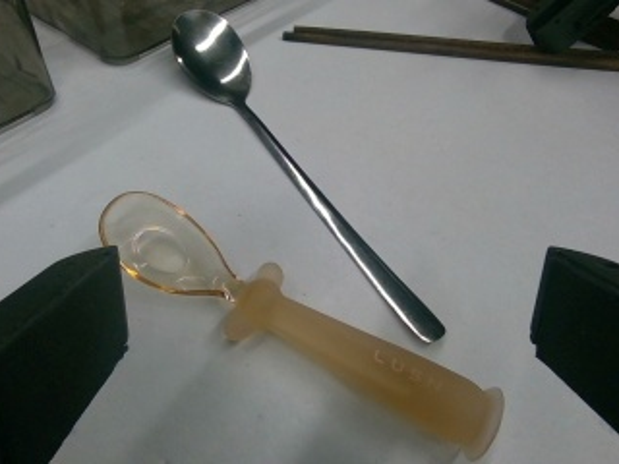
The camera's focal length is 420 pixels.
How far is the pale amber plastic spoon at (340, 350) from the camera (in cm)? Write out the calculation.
True size: about 14.1 cm
Opposite edges: (103, 215), (494, 438)
Size in the image = sqrt((494 - 103)^2 + (438 - 215)^2) = 450 px
Distance = focal length * true size / size in the image = 420 * 14.1 / 450 = 13.2 cm
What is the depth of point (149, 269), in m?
0.139
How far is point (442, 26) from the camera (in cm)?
27.9
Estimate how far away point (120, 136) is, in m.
0.174
